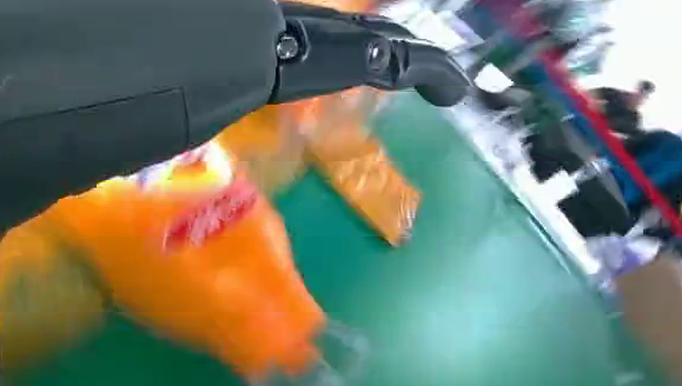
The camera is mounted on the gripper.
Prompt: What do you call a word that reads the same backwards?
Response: A palindrome

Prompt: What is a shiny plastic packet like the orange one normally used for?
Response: Packaging and protecting goods

Prompt: i need the depth for the spot located at <198, 270>
Response: 8.4 inches

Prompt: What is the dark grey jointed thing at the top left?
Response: It is part of the robot's gripper, likely a finger.

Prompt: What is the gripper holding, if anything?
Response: It's unclear; the view is blurred

Prompt: is the point at <621, 379> behind the point at <137, 279> depth-wise
Response: yes

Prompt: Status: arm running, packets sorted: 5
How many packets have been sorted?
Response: 5 packets

Prompt: Is the camera more than 4.2 inches away from the point at <127, 193>?
Response: yes

